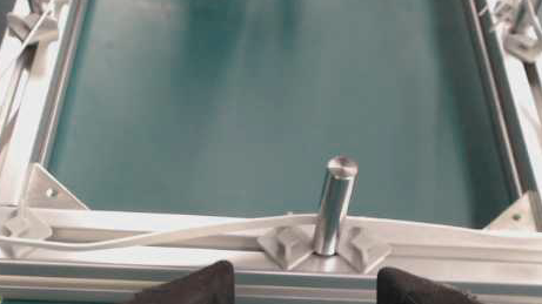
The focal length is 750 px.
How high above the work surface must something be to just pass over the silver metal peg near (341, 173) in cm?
Approx. 8 cm.
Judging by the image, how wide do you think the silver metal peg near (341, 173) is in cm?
Approx. 1 cm.
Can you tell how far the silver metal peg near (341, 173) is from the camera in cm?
Approx. 29 cm.
